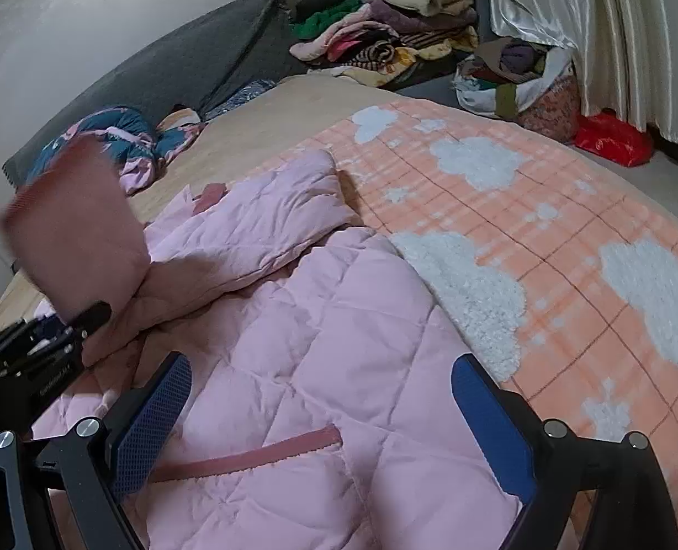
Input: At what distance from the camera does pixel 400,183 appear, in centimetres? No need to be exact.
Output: I'd estimate 39 centimetres.
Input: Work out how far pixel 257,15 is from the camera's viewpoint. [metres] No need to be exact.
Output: I'd estimate 1.43 metres.
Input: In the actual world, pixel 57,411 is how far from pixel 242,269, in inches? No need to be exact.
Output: 11 inches
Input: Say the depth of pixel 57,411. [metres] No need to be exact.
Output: I'd say 0.26 metres.
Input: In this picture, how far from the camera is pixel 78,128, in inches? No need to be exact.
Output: Depth: 42 inches.
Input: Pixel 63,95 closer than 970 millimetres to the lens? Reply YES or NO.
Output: NO
